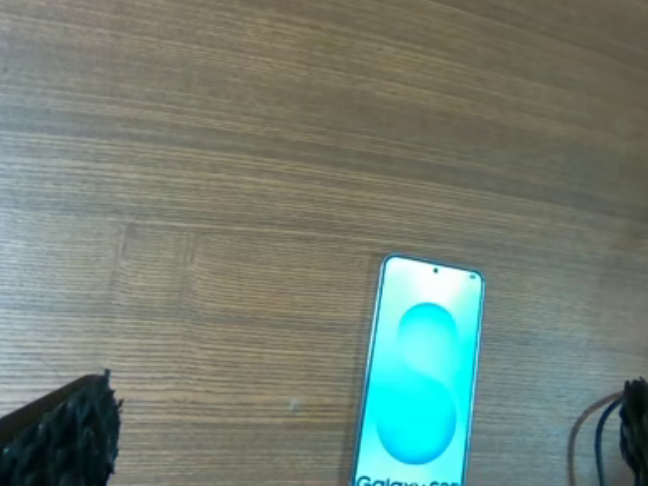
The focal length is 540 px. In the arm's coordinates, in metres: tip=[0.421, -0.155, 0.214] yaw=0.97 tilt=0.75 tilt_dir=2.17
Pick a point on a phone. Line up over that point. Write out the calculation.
Phone: pixel (410, 465)
Spot straight below the gripper: (250, 362)
Gap right in the picture ~ 0.093 m
Gap up in the picture ~ -0.058 m
Picture right, in the arm's axes = (cos(yaw), sin(yaw)) = (cos(0.97), sin(0.97)) = (0.565, 0.825)
Picture up, in the arm's axes = (-sin(yaw), cos(yaw)) = (-0.825, 0.565)
Move = gap right * picture right + gap up * picture up = 0.093 * (0.565, 0.825) + (-0.058) * (-0.825, 0.565) = (0.100, 0.044) m
New position = tip + move = (0.421, -0.155) + (0.100, 0.044) = (0.521, -0.111) m
Distance to move = sqrt(0.100**2 + 0.044**2) = 0.109 m
Lined up already (within 0.02 m)? 0.109 >= 0.02, so no
